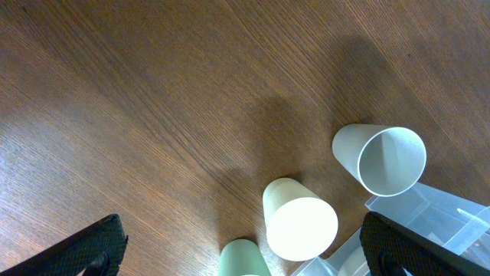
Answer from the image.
* **the green cup alignment move from the gripper axis:** left: 0 centimeters; down: 19 centimeters
* **the green cup offset from the jaw tips along pointing direction:** 13 centimeters
